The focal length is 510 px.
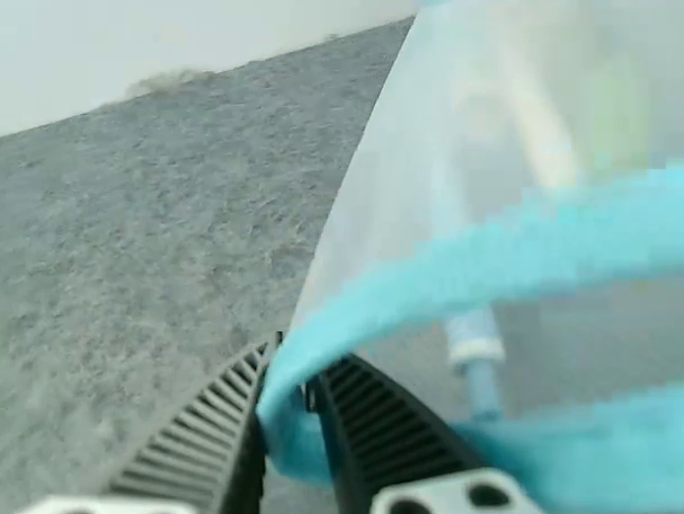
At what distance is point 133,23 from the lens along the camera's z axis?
340mm

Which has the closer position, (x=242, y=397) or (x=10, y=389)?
(x=242, y=397)

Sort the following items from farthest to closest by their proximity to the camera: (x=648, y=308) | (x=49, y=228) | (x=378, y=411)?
(x=49, y=228) > (x=648, y=308) > (x=378, y=411)

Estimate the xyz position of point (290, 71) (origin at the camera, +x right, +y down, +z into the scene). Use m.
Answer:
(-0.034, -0.122, 0.337)

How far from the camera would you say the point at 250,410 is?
0.310 feet

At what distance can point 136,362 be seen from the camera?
220 millimetres

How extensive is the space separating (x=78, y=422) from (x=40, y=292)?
75 mm

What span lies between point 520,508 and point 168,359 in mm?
178

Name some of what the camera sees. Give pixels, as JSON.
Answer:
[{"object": "pale pen", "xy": [477, 348]}]

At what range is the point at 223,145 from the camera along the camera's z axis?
29.8 centimetres

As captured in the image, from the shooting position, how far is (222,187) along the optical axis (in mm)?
276

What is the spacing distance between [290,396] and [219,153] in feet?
0.718

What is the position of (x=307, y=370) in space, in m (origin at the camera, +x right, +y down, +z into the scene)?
(-0.007, 0.022, 0.099)

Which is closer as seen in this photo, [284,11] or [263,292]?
[263,292]

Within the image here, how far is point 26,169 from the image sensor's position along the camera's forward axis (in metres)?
0.306

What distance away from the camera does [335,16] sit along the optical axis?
383 millimetres

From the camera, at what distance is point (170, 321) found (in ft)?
0.754

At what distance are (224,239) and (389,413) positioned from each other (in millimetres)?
178
